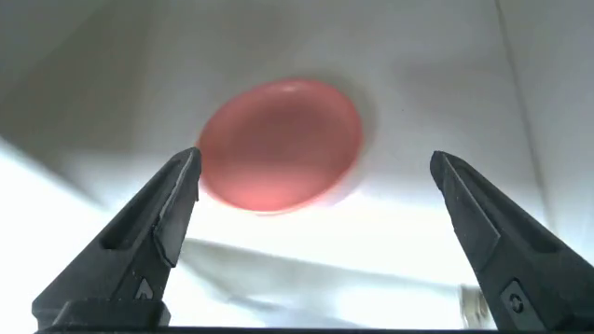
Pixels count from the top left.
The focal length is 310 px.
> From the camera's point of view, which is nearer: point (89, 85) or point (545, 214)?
point (545, 214)
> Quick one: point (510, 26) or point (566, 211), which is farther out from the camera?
point (510, 26)
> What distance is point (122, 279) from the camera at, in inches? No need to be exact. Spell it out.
three inches
